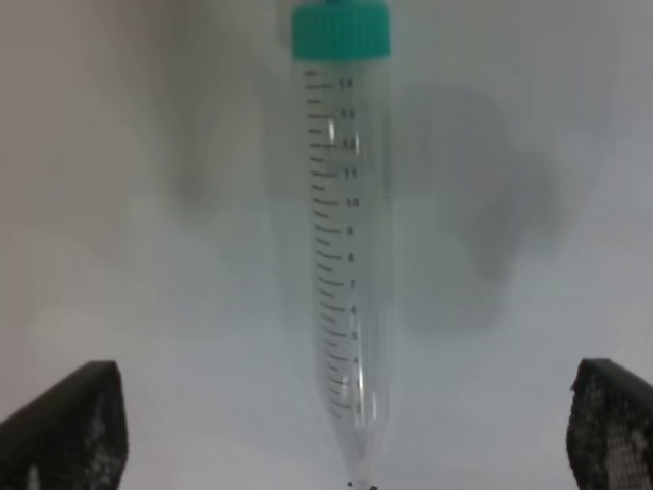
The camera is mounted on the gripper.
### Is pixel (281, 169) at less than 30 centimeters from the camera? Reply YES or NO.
YES

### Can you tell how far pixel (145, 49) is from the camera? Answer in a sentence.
In camera coordinates, pixel (145, 49) has a depth of 14.6 centimeters.

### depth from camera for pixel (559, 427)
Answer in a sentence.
The z-distance from the camera to pixel (559, 427) is 16.2 centimeters.

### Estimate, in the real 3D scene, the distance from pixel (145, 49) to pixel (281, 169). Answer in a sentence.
From pixel (145, 49) to pixel (281, 169) it is 4.2 centimeters.

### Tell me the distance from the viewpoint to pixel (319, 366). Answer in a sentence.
Pixel (319, 366) is at a depth of 16.1 centimeters.

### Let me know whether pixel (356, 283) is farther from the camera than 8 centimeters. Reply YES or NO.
YES

